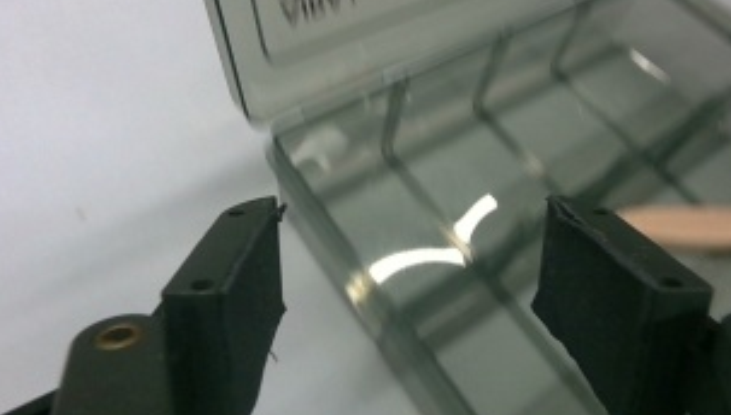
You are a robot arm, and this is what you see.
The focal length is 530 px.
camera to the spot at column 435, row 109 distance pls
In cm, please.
roughly 21.9 cm
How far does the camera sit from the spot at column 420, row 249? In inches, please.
roughly 7.5 in
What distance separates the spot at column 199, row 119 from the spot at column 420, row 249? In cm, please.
roughly 10.4 cm
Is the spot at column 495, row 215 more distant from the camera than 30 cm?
nope
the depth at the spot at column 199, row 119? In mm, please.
roughly 213 mm
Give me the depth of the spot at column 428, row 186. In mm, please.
roughly 205 mm
